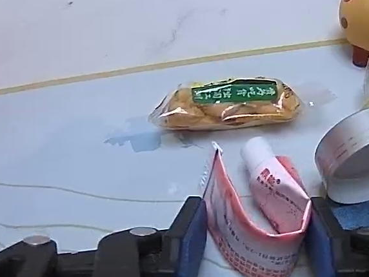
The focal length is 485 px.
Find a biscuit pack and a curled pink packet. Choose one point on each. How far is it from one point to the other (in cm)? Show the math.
Biscuit pack: at (227, 105), depth ≈ 19.0 cm
Curled pink packet: at (236, 227), depth ≈ 14.0 cm
Gap across the image ≈ 3.5 cm
Depth gap = 19.0 - 14.0 = 5.0 cm
Distance = sqrt(gap across the image^2 + depth gap^2) = sqrt(3.5^2 + 5.0^2) = 6.1 cm
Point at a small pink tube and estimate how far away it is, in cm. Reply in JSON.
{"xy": [273, 186], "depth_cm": 14.6}
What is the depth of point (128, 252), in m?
0.092
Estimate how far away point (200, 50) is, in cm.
23.4
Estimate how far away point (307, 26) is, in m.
0.250
